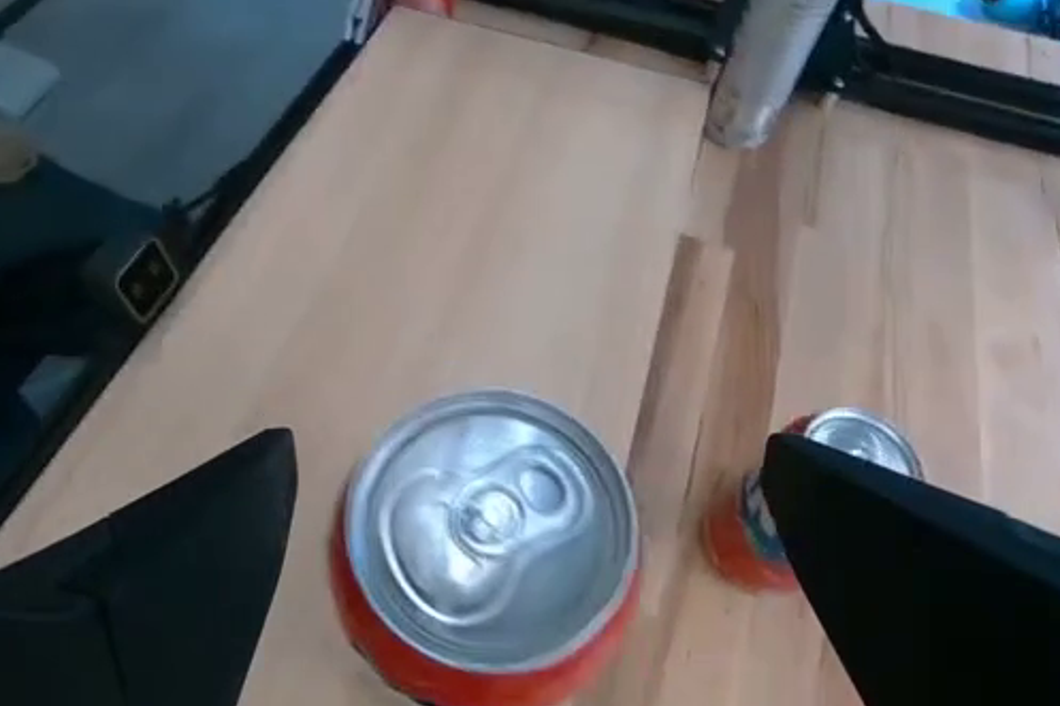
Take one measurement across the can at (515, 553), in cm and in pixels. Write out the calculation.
True size ≈ 5.9 cm
Endpoints: (331, 553), (638, 553)
Size in pixels = 638 − 331 = 307 px
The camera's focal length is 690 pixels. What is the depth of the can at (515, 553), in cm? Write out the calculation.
Distance from the camera = focal length × true size / size in pixels = 690 × 5.9 / 307 = 13.3 cm
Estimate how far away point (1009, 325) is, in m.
0.503
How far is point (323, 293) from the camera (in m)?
0.303
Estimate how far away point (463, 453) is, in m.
0.138
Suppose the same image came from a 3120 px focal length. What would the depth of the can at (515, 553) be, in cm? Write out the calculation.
Distance from the camera = focal length × true size / size in pixels = 3120 × 5.9 / 307 = 60.0 cm
